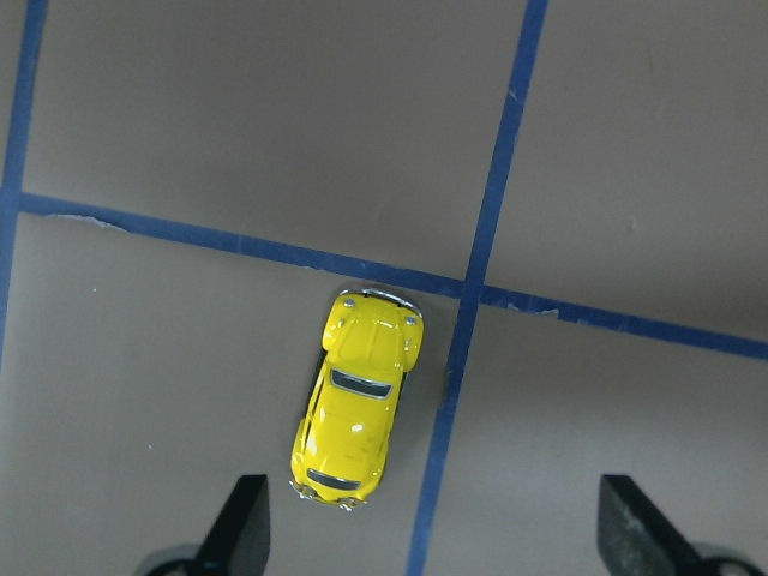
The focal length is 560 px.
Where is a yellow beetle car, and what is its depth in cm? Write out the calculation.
Location: (375, 329)
Edges: (325, 503), (385, 291)
Apparent size = sqrt((385 - 325)^2 + (503 - 291)^2) = 220 px
True size ≈ 10.5 cm
Depth = focal length * true size / apparent size = 560 * 10.5 / 220 = 26.7 cm
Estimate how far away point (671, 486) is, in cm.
28.9
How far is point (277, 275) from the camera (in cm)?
27.3
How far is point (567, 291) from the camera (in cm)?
27.4
